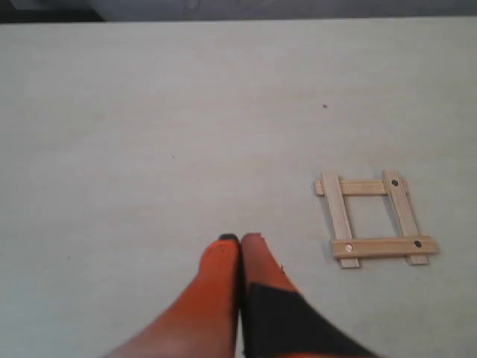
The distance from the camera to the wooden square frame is 38.5 cm.
